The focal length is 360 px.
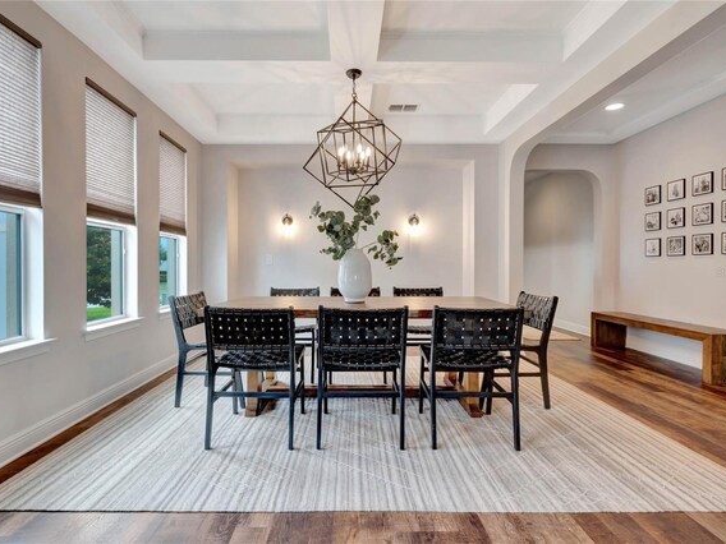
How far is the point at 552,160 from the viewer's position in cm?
525

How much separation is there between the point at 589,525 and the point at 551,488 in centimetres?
25

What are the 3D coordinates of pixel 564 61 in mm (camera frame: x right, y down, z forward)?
(1618, -1698, 2981)

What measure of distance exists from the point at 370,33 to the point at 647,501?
314 cm

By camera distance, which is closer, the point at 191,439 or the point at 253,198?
the point at 191,439

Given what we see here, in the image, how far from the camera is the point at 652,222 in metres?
4.61

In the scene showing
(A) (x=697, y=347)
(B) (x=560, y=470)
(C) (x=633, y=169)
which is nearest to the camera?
(B) (x=560, y=470)

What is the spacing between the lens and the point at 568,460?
2.06 metres

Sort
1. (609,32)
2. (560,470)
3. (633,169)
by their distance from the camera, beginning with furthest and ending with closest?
1. (633,169)
2. (609,32)
3. (560,470)

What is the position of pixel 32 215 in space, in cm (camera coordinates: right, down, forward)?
(-204, -35, 218)

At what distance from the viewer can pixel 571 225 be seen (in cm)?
624

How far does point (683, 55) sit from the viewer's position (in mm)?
3090

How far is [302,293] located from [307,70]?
2016 mm

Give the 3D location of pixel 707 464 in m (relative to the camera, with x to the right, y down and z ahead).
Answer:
(1.88, 1.05, 2.05)

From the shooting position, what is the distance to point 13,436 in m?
1.99

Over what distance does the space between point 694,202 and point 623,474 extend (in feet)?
11.8

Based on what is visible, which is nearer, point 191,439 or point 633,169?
point 191,439

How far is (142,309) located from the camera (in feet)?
10.7

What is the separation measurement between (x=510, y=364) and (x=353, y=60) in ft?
8.26

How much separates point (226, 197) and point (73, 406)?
3.04 meters

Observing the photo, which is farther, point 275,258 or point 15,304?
point 275,258

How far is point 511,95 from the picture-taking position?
12.7 ft

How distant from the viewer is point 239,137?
4571mm
